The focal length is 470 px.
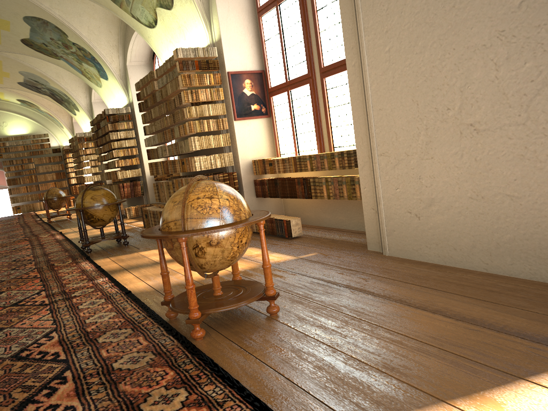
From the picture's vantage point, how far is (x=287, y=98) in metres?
9.58

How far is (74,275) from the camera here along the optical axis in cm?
777

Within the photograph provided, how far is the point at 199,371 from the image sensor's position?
11.7 ft

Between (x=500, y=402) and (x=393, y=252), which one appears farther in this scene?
(x=393, y=252)

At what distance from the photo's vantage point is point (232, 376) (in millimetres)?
3447

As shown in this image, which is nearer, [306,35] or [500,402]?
[500,402]

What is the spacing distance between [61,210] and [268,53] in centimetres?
2136

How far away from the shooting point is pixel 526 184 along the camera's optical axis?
446cm

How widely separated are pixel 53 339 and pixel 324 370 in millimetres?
2938

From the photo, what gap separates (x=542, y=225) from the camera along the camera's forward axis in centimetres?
439

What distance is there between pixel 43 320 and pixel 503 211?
5.15 metres

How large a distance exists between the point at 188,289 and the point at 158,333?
2.15 ft

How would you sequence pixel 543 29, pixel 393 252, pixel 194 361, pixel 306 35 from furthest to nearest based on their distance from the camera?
pixel 306 35
pixel 393 252
pixel 543 29
pixel 194 361

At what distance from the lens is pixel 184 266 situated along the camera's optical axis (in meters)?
4.17

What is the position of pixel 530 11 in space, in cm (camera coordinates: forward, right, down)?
(414, 223, -177)

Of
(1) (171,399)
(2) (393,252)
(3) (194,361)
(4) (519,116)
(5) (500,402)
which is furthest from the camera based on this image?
(2) (393,252)

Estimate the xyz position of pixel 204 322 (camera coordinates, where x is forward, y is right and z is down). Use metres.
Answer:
(4.70, -0.69, 1.06)

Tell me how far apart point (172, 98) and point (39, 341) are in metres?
7.24

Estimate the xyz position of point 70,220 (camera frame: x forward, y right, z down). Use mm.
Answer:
(19268, -8269, 234)

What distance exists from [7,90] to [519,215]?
29.2m

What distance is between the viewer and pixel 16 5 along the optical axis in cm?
1444

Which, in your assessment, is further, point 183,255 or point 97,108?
point 97,108

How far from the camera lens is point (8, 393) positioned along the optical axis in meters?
3.63
